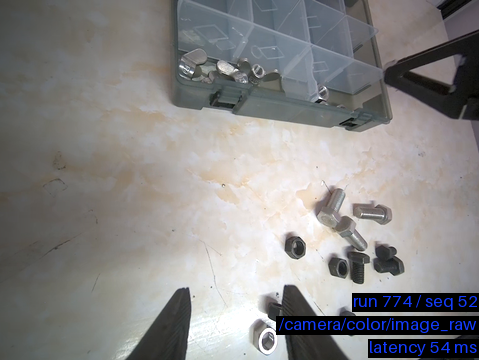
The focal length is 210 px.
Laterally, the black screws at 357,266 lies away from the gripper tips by 159 mm to the right.
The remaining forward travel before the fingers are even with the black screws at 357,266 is 129 mm.
